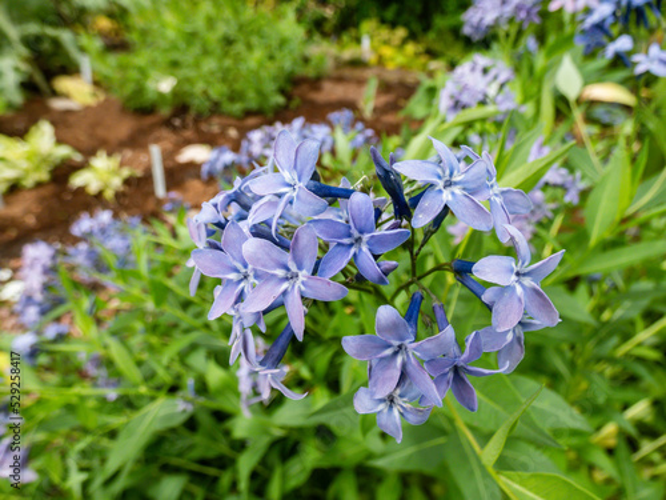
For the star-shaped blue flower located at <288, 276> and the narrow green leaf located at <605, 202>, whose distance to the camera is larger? narrow green leaf
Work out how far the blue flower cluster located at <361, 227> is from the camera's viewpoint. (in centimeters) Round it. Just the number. 12
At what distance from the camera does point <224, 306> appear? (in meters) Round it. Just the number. 0.13
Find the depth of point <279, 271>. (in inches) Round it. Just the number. 5
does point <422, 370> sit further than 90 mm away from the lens Yes.
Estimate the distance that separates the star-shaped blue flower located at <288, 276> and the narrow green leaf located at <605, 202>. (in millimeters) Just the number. 132
